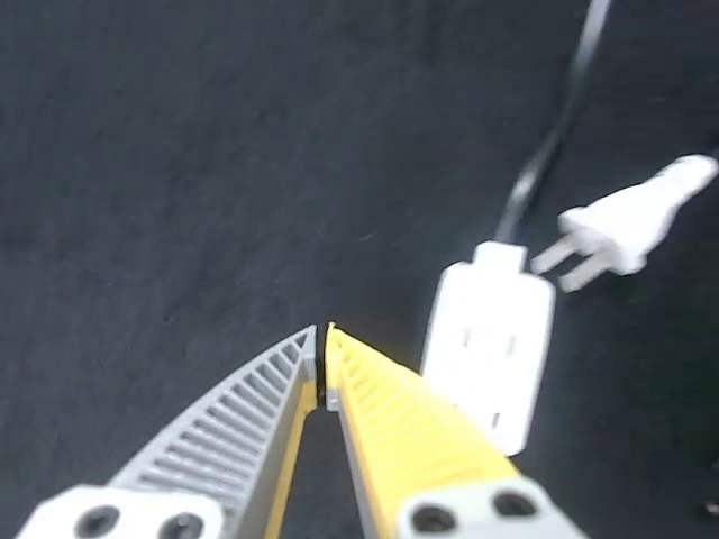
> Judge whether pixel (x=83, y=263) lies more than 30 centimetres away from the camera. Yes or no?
no
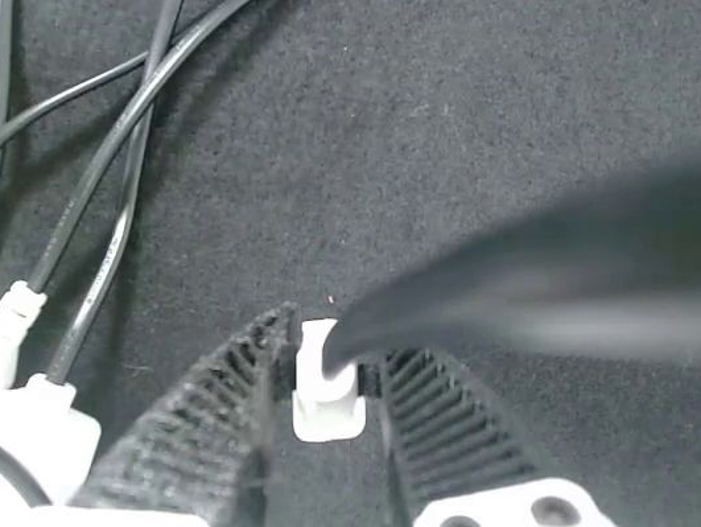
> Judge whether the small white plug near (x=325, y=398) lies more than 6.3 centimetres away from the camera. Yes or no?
yes
